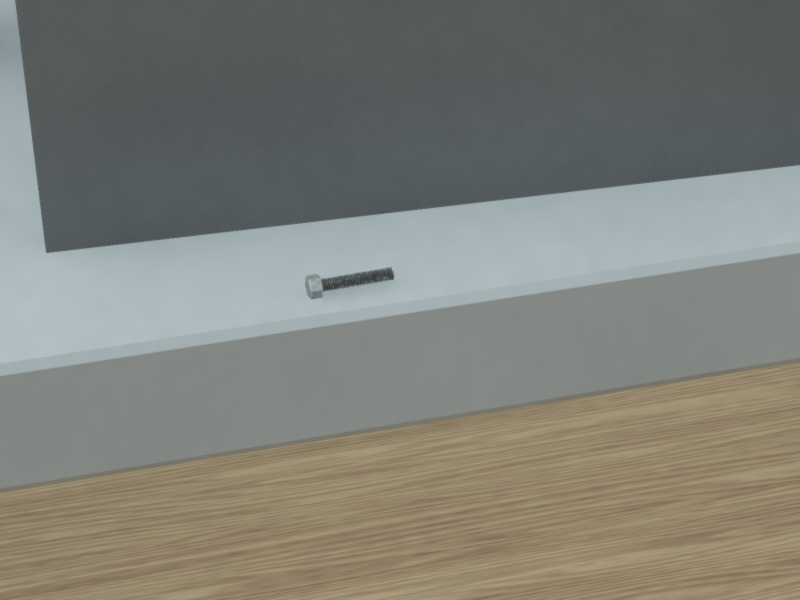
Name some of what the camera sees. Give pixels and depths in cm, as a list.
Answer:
- bolt [345, 281]: 55.9 cm

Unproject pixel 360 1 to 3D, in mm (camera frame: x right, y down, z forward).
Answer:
(-9, -69, 590)

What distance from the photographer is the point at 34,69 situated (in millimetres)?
582

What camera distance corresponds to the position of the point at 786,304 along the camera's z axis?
574mm

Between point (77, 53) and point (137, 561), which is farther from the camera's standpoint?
point (137, 561)

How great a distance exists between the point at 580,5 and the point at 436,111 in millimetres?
42

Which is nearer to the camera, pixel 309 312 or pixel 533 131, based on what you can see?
pixel 309 312

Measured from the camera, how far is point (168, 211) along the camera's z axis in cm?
59.9

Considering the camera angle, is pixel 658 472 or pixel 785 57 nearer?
pixel 785 57

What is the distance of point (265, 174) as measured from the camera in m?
0.60

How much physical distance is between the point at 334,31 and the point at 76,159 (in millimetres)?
67

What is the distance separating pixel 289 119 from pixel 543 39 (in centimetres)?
6.3

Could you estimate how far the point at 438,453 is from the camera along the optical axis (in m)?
2.04

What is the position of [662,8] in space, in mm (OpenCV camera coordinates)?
(62, -69, 603)

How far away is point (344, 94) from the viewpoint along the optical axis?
1.958 ft

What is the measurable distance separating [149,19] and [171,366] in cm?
8.9

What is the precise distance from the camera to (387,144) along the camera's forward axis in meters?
0.60

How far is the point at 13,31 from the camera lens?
797 millimetres
